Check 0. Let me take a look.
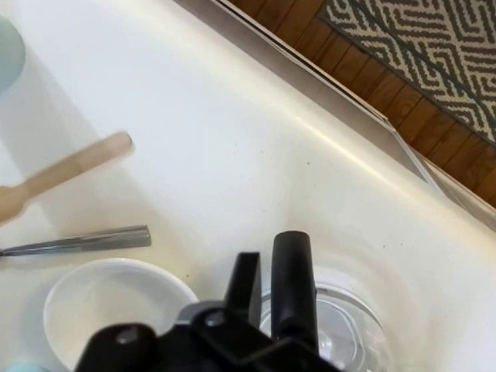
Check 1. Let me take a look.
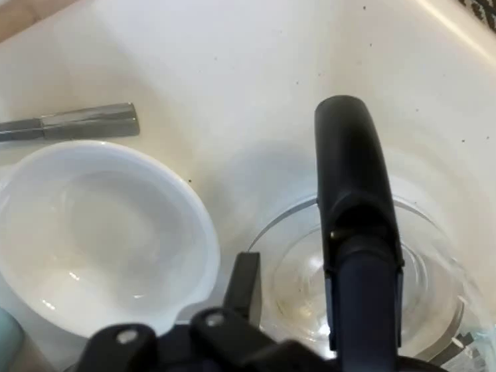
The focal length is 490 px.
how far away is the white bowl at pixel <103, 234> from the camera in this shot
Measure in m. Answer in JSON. {"value_m": 0.336}
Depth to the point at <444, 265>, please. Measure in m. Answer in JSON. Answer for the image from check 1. {"value_m": 0.307}
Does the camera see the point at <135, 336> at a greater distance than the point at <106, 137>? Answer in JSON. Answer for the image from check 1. {"value": false}
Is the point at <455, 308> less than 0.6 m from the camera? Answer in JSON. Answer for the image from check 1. {"value": true}
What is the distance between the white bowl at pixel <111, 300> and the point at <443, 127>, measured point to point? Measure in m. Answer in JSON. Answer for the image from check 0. {"value_m": 1.090}
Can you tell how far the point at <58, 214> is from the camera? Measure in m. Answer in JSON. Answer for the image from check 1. {"value_m": 0.330}
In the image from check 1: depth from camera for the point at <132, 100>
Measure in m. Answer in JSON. {"value_m": 0.302}
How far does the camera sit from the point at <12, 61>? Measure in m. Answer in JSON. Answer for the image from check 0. {"value_m": 0.361}
